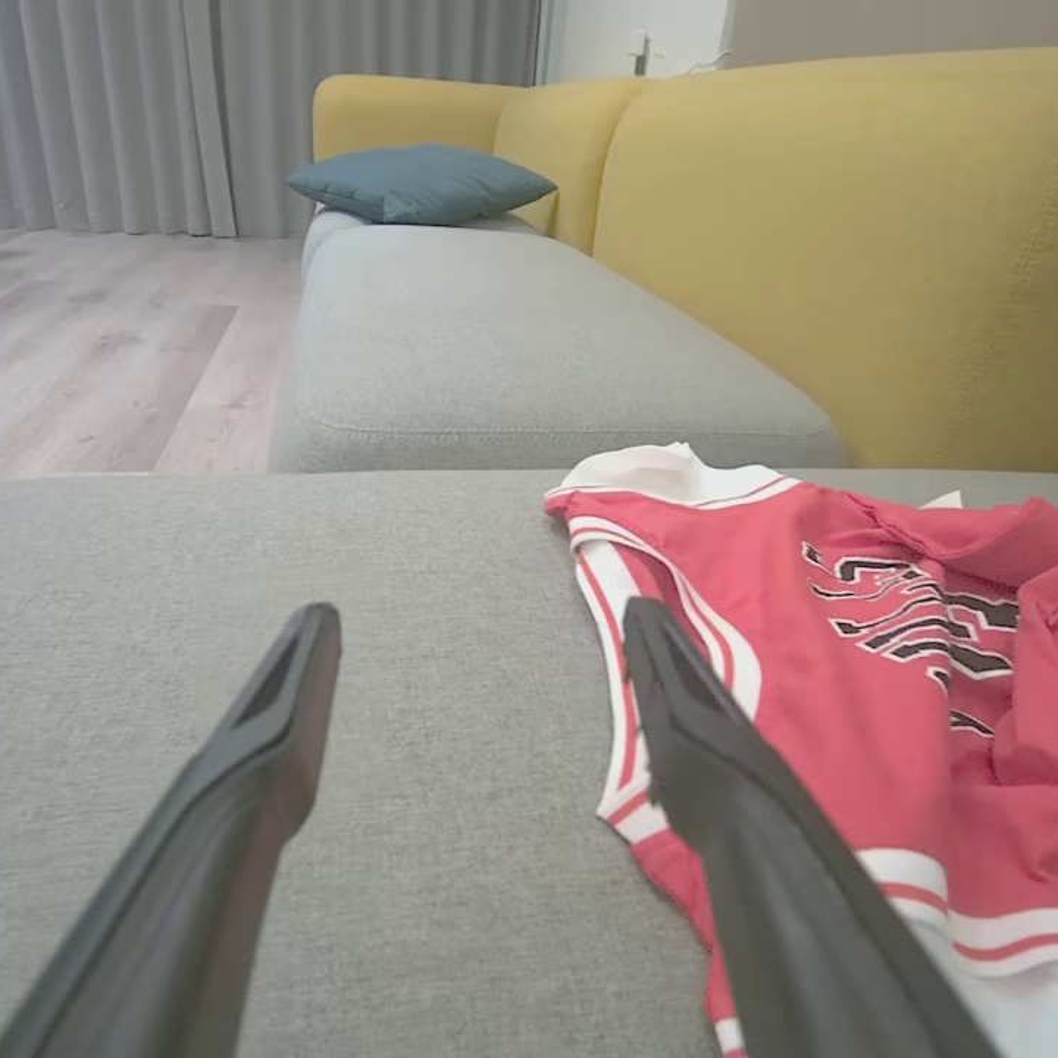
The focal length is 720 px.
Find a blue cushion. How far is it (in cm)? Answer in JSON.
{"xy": [420, 181], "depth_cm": 157.1}
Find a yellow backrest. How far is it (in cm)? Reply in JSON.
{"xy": [933, 222], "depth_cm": 64.4}
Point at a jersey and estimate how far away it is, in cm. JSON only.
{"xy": [861, 617], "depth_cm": 29.6}
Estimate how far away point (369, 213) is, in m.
1.57
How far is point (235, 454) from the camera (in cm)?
132.2
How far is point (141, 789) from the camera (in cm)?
22.7
